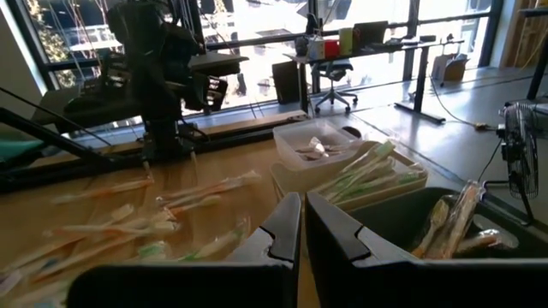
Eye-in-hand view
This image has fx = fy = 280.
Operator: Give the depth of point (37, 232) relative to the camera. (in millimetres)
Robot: About 455 millimetres
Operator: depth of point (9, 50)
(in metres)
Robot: About 2.716 metres
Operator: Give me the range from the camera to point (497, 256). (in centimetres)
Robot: About 28.5 centimetres
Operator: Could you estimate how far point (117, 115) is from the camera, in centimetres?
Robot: About 92.5 centimetres
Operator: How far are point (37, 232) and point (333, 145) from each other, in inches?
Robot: About 20.9 inches
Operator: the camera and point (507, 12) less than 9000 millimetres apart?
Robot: Yes
